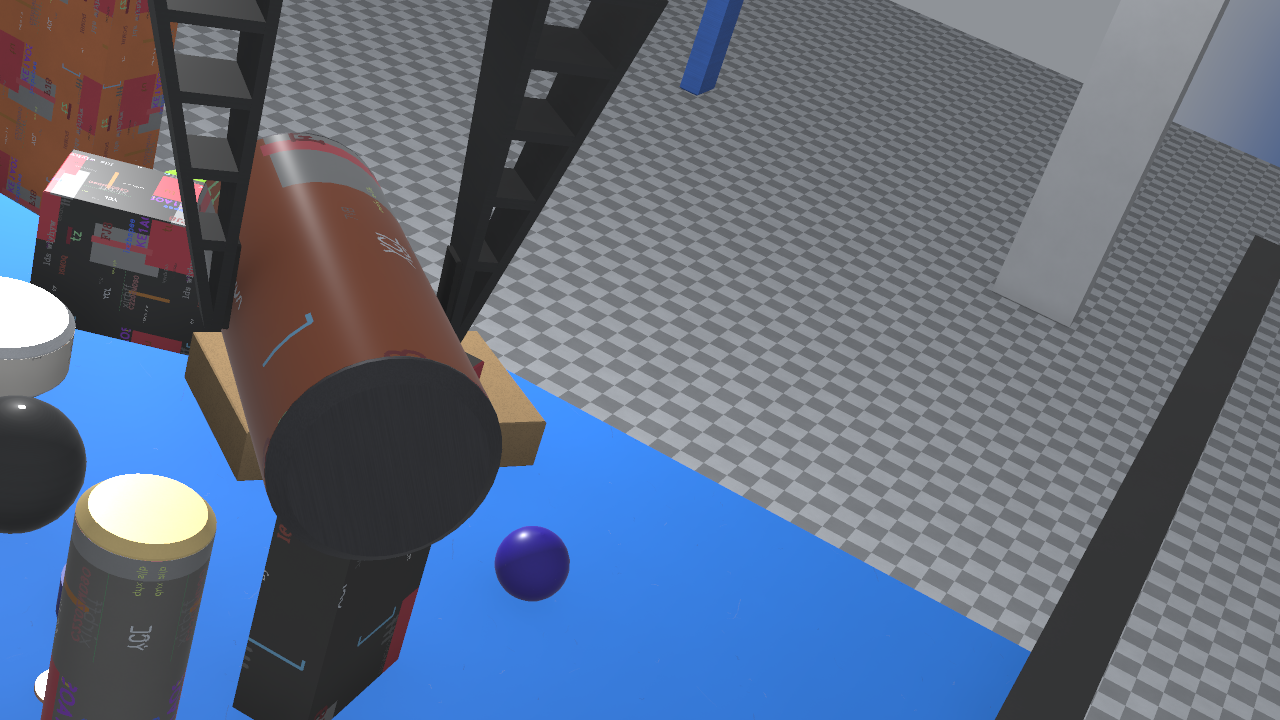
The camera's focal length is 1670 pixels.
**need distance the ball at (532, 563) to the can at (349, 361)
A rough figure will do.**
0.52 metres.

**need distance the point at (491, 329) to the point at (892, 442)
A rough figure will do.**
0.66 metres.

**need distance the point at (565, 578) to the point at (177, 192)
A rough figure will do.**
0.34 metres.

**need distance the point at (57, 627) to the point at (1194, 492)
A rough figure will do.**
2.46 metres.

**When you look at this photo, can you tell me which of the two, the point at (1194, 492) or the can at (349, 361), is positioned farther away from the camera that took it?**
The point at (1194, 492).

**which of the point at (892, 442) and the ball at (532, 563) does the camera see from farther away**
The point at (892, 442).

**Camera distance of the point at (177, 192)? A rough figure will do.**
0.99 metres.

